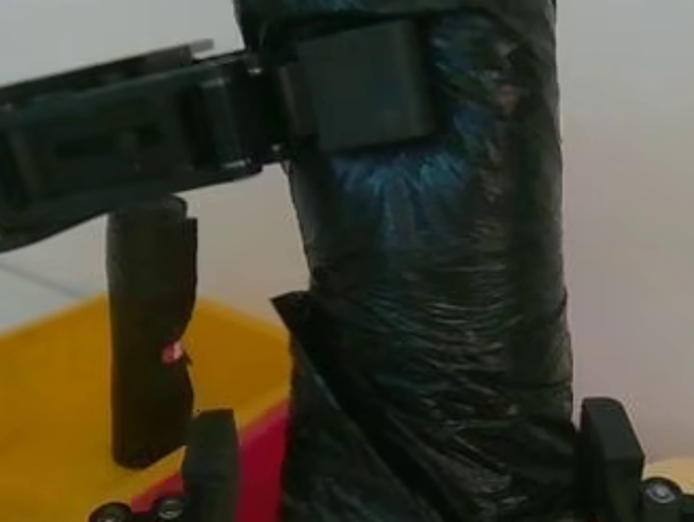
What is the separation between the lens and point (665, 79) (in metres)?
0.379

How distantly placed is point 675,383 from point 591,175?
115 millimetres

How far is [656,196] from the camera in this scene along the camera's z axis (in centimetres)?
39.7

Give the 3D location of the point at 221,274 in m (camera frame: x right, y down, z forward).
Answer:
(-0.089, 0.010, 0.603)

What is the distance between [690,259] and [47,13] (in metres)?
0.477

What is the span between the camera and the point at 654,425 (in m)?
0.438

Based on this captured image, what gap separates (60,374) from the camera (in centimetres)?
56.0

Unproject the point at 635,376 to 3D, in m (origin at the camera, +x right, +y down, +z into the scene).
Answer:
(0.151, 0.060, 0.434)

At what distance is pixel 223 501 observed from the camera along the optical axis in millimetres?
151

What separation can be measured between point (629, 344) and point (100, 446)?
1.089 feet

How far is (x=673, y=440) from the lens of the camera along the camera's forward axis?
0.435m

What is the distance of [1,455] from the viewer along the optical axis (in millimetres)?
532

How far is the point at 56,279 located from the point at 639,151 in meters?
0.531

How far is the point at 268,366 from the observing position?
0.550m

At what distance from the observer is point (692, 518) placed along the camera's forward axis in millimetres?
142

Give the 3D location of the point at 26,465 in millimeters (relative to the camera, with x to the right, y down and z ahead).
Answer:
(-198, 127, 523)

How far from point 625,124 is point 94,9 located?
37.8 cm

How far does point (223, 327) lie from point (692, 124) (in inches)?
12.80
